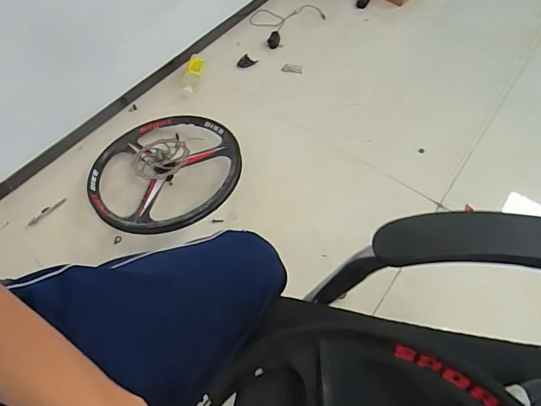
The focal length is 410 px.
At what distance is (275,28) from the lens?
5.304 feet

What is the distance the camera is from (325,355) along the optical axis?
0.450 m

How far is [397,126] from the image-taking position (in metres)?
1.343

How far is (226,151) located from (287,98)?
414 mm

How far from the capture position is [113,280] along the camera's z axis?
1.487ft

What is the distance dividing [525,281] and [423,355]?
850 mm

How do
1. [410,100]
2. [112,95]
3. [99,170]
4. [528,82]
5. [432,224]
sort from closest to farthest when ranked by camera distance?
[432,224], [99,170], [112,95], [410,100], [528,82]

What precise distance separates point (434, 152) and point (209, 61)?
79.3 centimetres

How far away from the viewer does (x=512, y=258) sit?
1.208 feet

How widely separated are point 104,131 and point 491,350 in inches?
42.27

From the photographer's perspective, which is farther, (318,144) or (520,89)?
(520,89)

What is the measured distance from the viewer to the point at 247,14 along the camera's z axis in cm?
161.4

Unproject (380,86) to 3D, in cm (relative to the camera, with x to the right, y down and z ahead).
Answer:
(37.1, -40.1, 144.1)

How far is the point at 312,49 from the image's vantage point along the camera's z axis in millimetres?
1533

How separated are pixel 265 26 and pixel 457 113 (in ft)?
2.484

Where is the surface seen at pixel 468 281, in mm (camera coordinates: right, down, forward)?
(500, 196, 1154)

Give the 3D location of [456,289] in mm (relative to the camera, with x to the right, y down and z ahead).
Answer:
(474, 219, 1161)

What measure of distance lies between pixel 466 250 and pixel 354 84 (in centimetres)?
117.3

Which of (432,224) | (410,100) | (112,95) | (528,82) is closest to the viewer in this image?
(432,224)

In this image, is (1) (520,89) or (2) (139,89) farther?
(1) (520,89)

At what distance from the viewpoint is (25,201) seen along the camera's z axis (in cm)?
103.8

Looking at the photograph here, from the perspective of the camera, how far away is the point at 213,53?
56.60 inches

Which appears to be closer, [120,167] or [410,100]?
[120,167]
